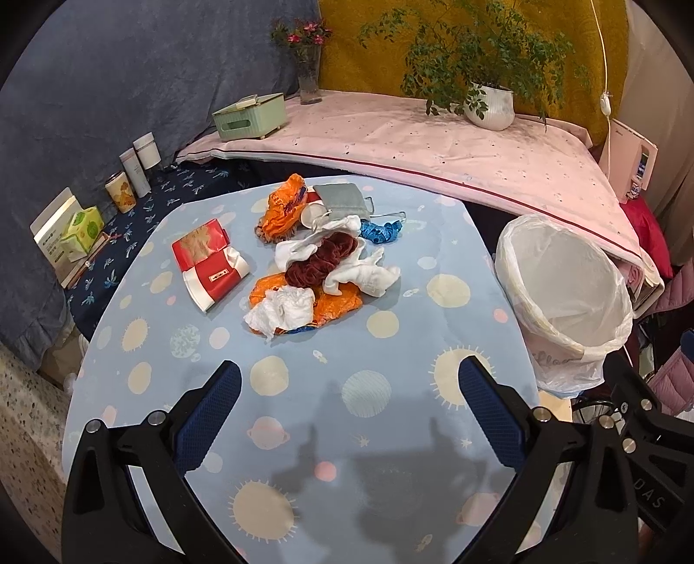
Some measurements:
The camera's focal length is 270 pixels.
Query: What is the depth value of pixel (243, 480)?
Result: about 18.4 centimeters
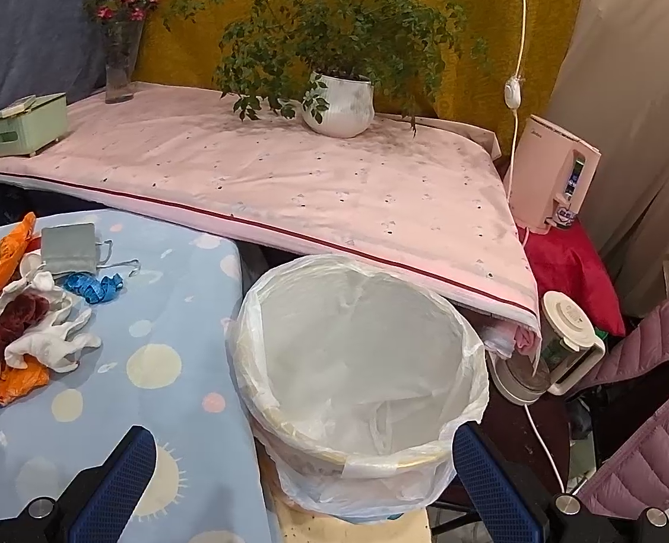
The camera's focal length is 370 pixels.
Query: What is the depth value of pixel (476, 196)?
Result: about 65.7 centimeters
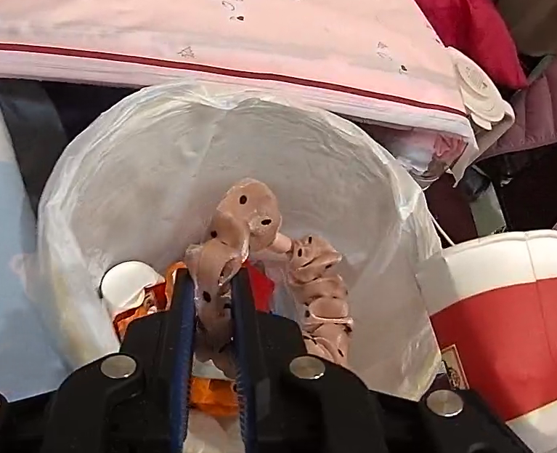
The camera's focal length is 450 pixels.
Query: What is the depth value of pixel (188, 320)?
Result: about 9.8 centimeters
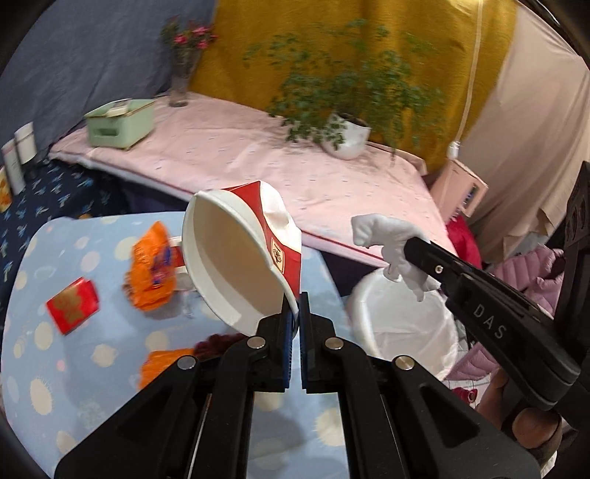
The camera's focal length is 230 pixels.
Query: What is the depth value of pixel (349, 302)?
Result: about 37.8 centimeters
